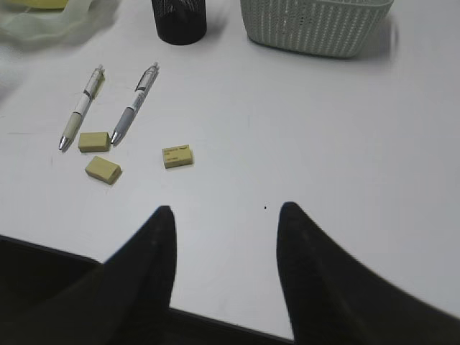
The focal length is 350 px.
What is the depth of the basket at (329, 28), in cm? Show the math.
Physical size ≈ 16.9 cm
Opposite edges: (246, 28), (374, 28)
Size in pixels = 374 - 246 = 128 px
Depth = focal length * physical size / size in pixels = 350 * 16.9 / 128 = 46.2 cm
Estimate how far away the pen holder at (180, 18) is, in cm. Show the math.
Physical size ≈ 7.1 cm
Opposite edges: (155, 22), (205, 22)
Size in pixels = 205 - 155 = 50 px
Depth = focal length * physical size / size in pixels = 350 * 7.1 / 50 = 49.7 cm
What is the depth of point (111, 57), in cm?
49.8
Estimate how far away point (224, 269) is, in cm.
33.2
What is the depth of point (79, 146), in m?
0.399
